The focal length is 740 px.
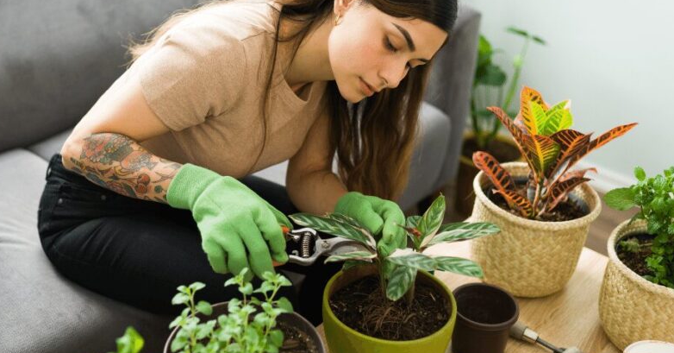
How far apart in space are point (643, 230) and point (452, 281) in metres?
0.30

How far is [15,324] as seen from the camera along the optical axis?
119 centimetres

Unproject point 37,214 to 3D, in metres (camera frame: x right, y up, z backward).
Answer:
(-0.59, -0.07, -1.43)

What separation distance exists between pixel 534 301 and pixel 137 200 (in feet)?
2.25

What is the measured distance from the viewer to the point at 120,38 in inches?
71.5

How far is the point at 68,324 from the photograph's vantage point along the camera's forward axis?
121 cm

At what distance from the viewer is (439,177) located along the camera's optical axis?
7.06 feet

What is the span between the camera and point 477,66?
2.44 m

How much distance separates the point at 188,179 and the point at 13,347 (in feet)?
1.31

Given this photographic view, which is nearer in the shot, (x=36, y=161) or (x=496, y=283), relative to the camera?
(x=496, y=283)

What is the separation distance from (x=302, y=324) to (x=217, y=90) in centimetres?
44

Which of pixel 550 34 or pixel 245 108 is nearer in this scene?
pixel 245 108

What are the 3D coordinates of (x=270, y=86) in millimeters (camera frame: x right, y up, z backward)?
(-112, 150, -1238)

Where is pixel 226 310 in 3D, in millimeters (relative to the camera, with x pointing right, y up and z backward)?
(-131, -158, -875)

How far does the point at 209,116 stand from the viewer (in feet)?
4.06

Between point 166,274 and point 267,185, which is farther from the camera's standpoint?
point 267,185

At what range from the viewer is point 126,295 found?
1.25 metres

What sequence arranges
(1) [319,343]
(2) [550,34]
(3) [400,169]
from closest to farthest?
1. (1) [319,343]
2. (3) [400,169]
3. (2) [550,34]

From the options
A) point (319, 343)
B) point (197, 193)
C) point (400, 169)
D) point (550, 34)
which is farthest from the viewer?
point (550, 34)

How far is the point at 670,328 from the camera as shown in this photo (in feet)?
3.39

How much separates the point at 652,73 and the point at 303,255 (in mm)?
1654

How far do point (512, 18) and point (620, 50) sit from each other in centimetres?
39

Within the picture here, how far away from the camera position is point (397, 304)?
3.17 ft
